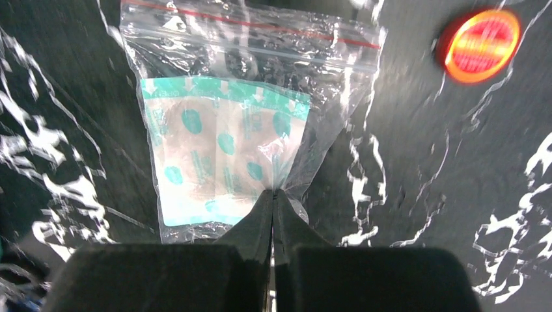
- Which one is closer up, the spot at x=536, y=154 or the orange-capped bottle at x=480, y=46?
- The orange-capped bottle at x=480, y=46.
- If I'm looking through this camera, how far away is the spot at x=174, y=165? In cm, please.
- 13.2 cm.
- How far apart are the spot at x=336, y=54 and the spot at x=82, y=218 in real space, point to point? In cm, please.
- Roughly 17.3 cm.
- Who's farther from the camera here, the spot at x=299, y=101 or the spot at x=82, y=218?
- The spot at x=82, y=218 lies farther out.
- Any idea how far the spot at x=507, y=190 is from the orange-capped bottle at x=480, y=46? In cm, please.
- It comes to 8.8 cm.
- How much distance separates the camera from the spot at x=507, y=190? In cm, please.
- It's about 14.7 cm away.
